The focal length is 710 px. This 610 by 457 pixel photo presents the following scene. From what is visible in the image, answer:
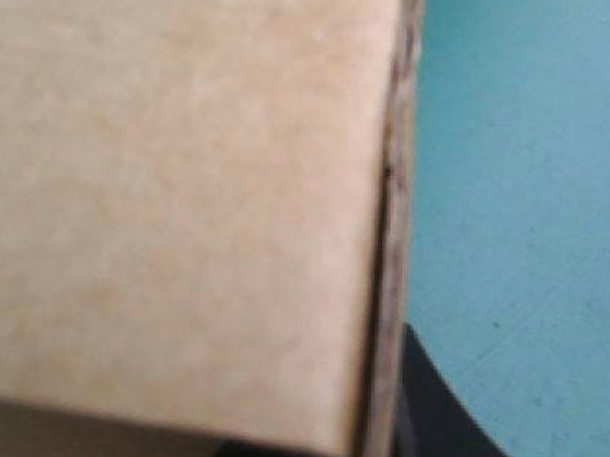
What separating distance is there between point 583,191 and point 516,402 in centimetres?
8.3

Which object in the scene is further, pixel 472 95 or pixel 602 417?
pixel 472 95

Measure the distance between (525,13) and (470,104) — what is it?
0.171 ft

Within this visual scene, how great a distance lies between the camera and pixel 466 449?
0.271 feet

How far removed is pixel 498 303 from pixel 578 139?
0.247ft

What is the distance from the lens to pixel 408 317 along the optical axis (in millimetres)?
243

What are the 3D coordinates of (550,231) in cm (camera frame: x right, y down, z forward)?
(8.9, 0.1, 25.3)

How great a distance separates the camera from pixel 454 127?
0.891 feet

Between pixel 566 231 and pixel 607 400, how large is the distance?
0.194 feet

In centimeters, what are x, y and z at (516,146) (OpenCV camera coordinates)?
(8.1, -3.1, 26.7)

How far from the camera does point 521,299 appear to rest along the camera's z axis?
0.244m

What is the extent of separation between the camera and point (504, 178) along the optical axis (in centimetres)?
26.2

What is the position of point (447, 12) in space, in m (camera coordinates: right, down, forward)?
(0.060, -0.091, 0.293)

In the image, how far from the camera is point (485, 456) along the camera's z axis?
8.1 centimetres

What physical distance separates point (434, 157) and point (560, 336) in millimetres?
78

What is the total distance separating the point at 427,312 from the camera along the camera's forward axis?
0.801 ft

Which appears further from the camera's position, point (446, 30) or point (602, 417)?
point (446, 30)

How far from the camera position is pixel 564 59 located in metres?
0.282

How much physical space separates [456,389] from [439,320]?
0.077ft

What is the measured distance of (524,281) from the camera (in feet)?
0.809
